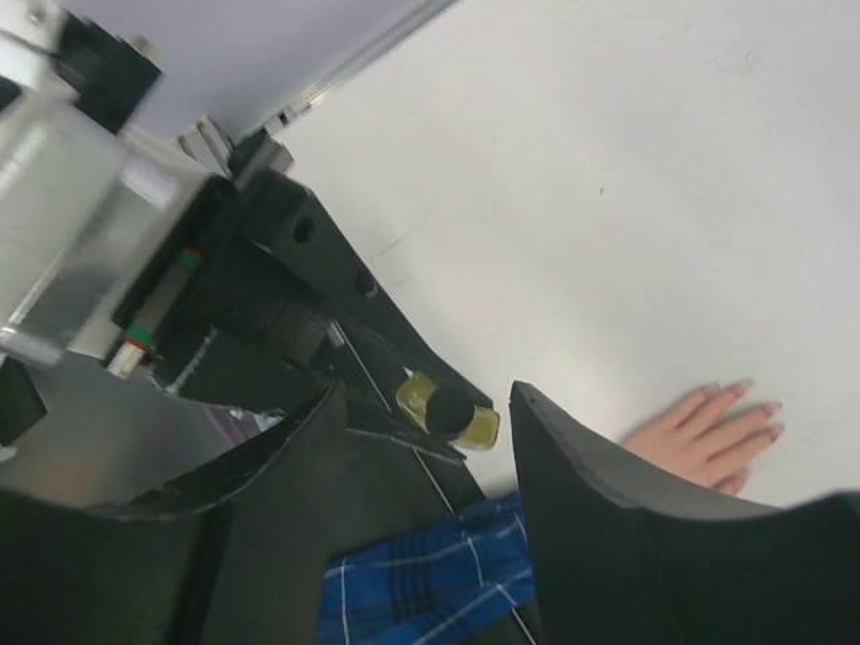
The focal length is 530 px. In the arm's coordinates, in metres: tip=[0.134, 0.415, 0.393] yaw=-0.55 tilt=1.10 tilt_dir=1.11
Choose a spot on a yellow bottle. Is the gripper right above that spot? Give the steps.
Yellow bottle: at (444, 410)
Where the gripper would land: (452, 402)
Error right in the picture ≈ -0.003 m
Error up in the picture ≈ -0.003 m
Picture right, in the arm's axes = (cos(yaw), sin(yaw)) = (cos(-0.55), sin(-0.55)) = (0.853, -0.523)
Picture up, in the arm's axes = (-sin(yaw), cos(yaw)) = (0.523, 0.853)
Move = error right * picture right + error up * picture up = -0.003 * (0.853, -0.523) + (-0.003) * (0.523, 0.853) = (-0.004, -0.001) m
New position = tip + move = (0.134, 0.415) + (-0.004, -0.001) = (0.130, 0.414) m
Distance to move = sqrt((-0.004)^2 + (-0.001)^2) = 0.004 m
Lined up (within 0.02 m)? 0.004 < 0.02, so yes
